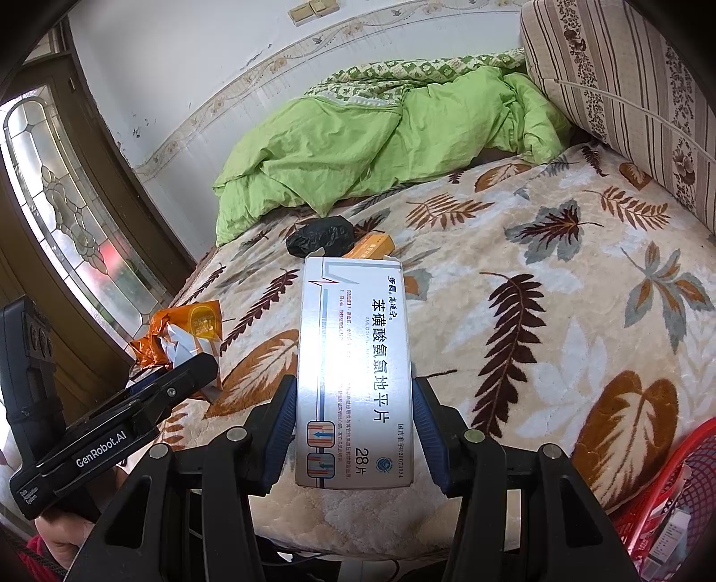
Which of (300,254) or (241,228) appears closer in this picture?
(300,254)

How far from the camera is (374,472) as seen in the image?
4.07 inches

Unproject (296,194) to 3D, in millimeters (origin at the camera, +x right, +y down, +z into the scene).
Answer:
(-142, -287, 640)

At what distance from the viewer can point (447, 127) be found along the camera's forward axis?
0.523 meters

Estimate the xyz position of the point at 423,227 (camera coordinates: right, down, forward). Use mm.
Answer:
(115, -136, 431)

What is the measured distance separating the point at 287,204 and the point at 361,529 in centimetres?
69.9

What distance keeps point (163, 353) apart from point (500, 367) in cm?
25.7

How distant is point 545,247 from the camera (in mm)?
274

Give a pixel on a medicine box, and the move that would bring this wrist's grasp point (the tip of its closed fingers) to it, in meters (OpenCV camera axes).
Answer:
(354, 358), offset (-0.001, -0.014, -0.006)

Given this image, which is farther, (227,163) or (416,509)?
(227,163)

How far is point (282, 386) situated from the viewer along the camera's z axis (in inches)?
4.36

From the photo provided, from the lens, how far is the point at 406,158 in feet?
1.953

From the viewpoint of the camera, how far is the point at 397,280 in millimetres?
138

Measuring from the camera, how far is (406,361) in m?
0.123

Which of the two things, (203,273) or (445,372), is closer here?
(445,372)

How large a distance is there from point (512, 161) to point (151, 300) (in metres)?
1.352

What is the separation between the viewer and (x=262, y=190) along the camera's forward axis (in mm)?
672

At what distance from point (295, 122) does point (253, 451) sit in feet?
2.528
